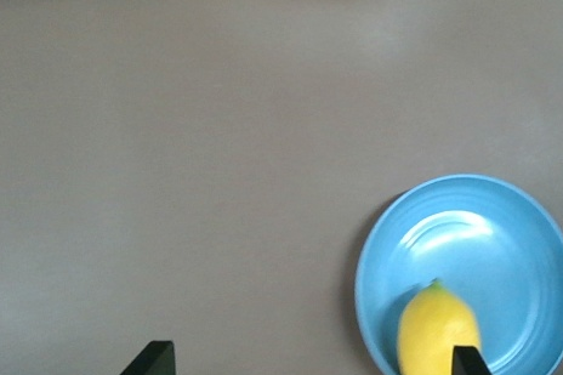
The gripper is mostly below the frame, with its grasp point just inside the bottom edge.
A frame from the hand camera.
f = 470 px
To line the gripper up with the blue plate at (473, 232), it should move 12.8 centimetres to the right and 0.1 centimetres up.
To line up with the lemon at (438, 323), the gripper must shift right.
Measured along the approach axis, the fingertips are short of the lemon at (438, 323) by 18.9 centimetres.
Measured along the approach axis, the fingertips are short of the blue plate at (473, 232) by 26.2 centimetres.
